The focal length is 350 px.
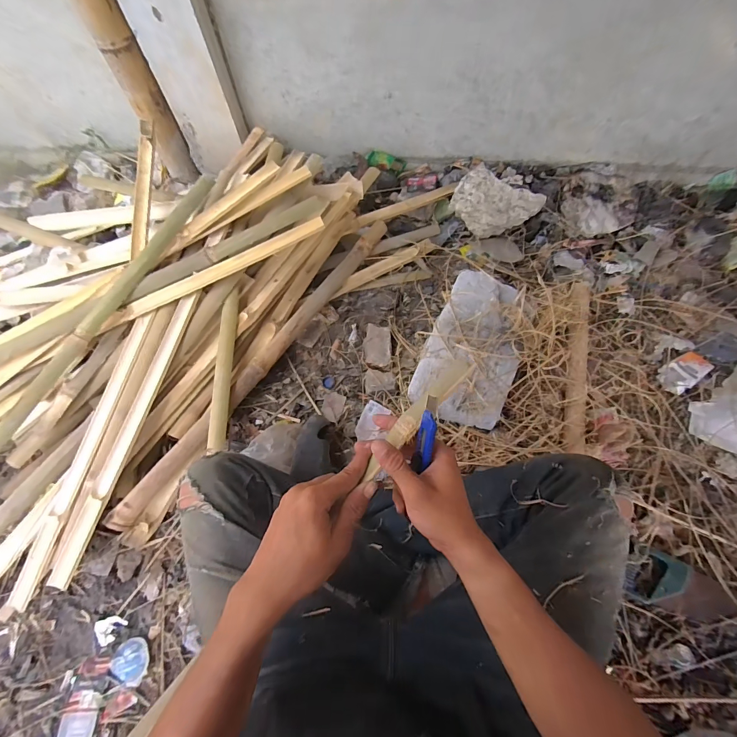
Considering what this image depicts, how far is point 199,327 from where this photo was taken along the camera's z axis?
0.766 m

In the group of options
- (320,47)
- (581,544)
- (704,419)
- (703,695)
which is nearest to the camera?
(581,544)

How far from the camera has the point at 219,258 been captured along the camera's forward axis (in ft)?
2.507

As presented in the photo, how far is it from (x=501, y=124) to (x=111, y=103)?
1.101 m

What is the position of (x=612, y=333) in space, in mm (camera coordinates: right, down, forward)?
(571, -83, 818)

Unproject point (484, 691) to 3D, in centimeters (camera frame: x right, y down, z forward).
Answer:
(13.4, 37.2, 40.3)

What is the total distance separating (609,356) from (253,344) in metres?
0.830

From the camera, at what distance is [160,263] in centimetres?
78.7

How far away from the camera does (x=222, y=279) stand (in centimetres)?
78.5

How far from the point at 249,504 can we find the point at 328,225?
0.649 meters

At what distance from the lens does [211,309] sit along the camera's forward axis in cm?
77.8

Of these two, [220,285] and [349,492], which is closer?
[349,492]

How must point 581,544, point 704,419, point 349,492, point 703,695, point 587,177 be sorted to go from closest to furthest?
point 349,492
point 581,544
point 703,695
point 704,419
point 587,177

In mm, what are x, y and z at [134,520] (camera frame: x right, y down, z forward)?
(-454, 295, 679)

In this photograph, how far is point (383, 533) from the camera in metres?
0.625

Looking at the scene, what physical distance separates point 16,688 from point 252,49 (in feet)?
4.539

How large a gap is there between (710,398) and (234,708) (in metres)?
1.031

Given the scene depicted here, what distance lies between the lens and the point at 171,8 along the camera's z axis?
752 millimetres

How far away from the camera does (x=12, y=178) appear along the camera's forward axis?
1192 mm

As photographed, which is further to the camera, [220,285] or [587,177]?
[587,177]

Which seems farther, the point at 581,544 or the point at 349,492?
the point at 581,544

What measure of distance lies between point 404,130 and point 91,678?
140.4 cm

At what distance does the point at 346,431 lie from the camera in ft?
2.553
